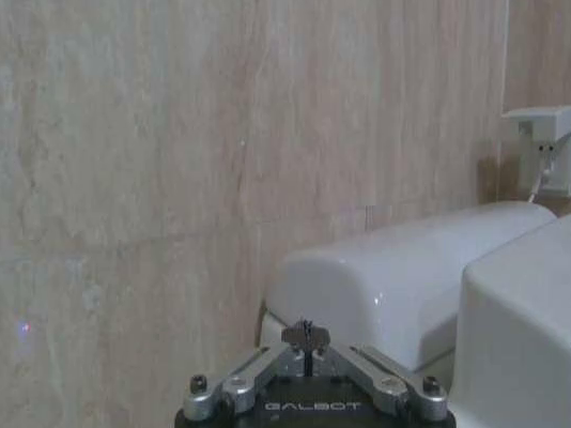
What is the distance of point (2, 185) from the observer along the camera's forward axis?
0.785 ft

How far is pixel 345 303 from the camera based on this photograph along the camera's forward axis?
288 mm

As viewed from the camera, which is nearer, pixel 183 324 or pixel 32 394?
pixel 32 394

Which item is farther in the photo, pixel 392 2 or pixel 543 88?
pixel 543 88

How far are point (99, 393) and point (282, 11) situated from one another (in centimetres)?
33.1

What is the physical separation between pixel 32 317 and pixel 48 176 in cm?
7.7

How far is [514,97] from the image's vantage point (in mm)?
758

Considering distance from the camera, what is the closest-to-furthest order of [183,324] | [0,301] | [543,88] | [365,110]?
[0,301], [183,324], [365,110], [543,88]

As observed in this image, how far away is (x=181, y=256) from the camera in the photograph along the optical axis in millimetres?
316

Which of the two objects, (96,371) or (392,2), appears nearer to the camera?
(96,371)

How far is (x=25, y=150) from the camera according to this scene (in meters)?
0.247

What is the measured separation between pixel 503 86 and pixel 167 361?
79.9 cm

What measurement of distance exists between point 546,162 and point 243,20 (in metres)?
0.646

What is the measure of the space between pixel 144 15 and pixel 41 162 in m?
0.122

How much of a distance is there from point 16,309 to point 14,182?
6.7 cm

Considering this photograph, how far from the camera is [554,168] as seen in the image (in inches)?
26.24

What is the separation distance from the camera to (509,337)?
0.671 feet

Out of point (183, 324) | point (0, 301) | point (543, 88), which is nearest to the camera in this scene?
point (0, 301)

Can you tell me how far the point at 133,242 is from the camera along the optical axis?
0.953ft

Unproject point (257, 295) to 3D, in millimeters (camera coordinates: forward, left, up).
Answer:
(367, 30, -66)

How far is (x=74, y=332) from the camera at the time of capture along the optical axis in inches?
10.43

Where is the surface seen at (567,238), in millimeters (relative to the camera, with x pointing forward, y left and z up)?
(300, -250, -16)

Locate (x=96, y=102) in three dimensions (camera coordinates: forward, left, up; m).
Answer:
(0.274, 0.148, 0.066)
